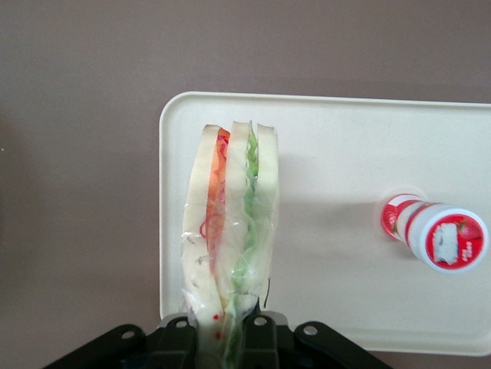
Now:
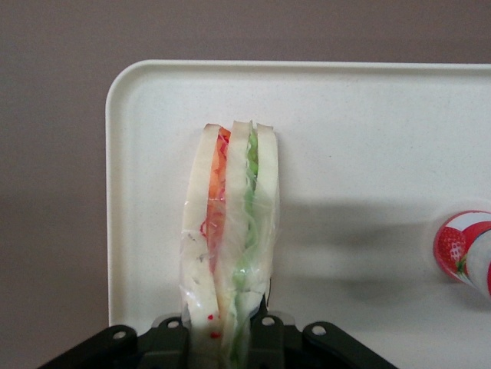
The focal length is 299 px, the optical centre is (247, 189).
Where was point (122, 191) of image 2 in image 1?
[168, 182]
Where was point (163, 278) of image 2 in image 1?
hidden
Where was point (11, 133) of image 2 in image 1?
[84, 140]
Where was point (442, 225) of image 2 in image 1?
[386, 203]
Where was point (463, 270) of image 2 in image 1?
[396, 231]
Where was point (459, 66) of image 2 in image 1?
[395, 101]
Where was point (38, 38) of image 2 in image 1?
[107, 72]
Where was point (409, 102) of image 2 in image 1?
[365, 122]
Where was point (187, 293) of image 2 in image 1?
moved
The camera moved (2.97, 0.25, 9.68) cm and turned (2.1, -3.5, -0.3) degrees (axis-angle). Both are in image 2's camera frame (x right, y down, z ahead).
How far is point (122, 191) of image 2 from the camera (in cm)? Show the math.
Same point in image 1: (168, 182)
Lens distortion: small
With the camera's turn undone = (168, 182) rotated by (-2.1, 3.5, 0.3) degrees = (187, 193)
Parallax in x = 187 - 122 = 65 px
Pixels from centre = 187 - 247 = -60 px
Depth = (focal length × move right - pixels from centre × move ahead) / parallax = (299 × 2.97 - (-60) × 9.68) / 65 = (888.03 - (-580.8)) / 65 = 1468.83 / 65 = 22.6 cm
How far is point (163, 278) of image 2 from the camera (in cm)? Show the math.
Same point in image 1: hidden, so can't triangulate
Estimated depth ≈ 22.7 cm
